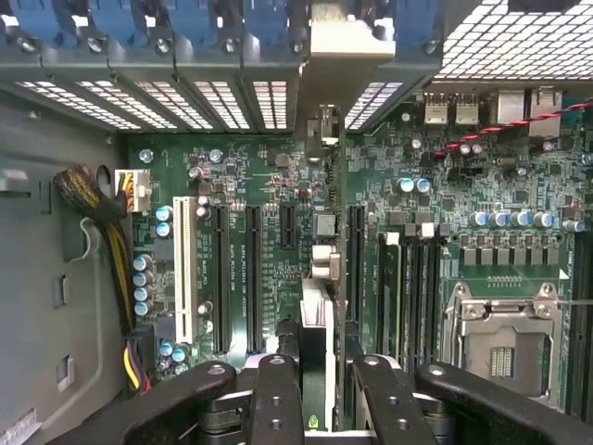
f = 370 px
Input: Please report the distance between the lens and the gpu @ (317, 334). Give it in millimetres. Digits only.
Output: 119
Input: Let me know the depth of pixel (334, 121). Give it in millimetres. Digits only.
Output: 133
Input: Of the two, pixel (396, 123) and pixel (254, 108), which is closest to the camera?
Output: pixel (254, 108)
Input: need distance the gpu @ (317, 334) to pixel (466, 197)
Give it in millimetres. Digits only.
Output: 153
